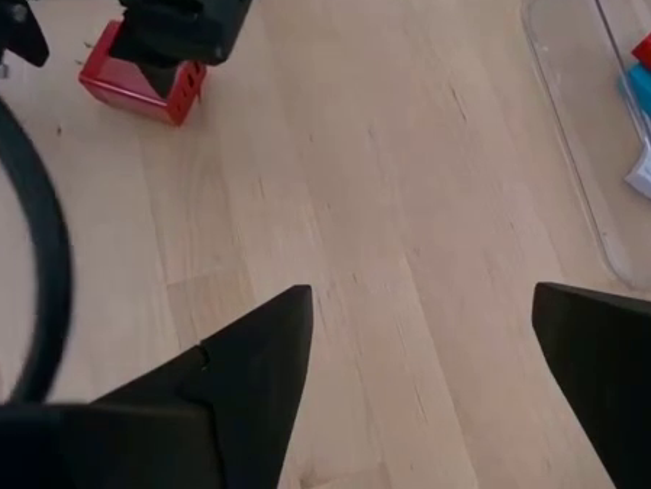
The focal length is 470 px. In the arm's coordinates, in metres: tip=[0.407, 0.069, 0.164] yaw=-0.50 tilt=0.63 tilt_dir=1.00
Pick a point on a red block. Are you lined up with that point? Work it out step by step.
Red block: pixel (112, 77)
Where the gripper would land, going straight down: (386, 338)
Gap right in the picture ≈ -0.166 m
Gap up in the picture ≈ 0.147 m
Picture right, in the arm's axes = (cos(yaw), sin(yaw)) = (cos(-0.50), sin(-0.50)) = (0.878, -0.479)
Picture up, in the arm's axes = (-sin(yaw), cos(yaw)) = (0.479, 0.878)
Move = gap right * picture right + gap up * picture up = -0.166 * (0.878, -0.479) + 0.147 * (0.479, 0.878) = (-0.075, 0.209) m
Target = tip + move = (0.407, 0.069) + (-0.075, 0.209) = (0.332, 0.278) m
Length of the move = sqrt((-0.075)^2 + 0.209^2) = 0.222 m
Lined up (within 0.02 m)? 0.222 >= 0.02, so no
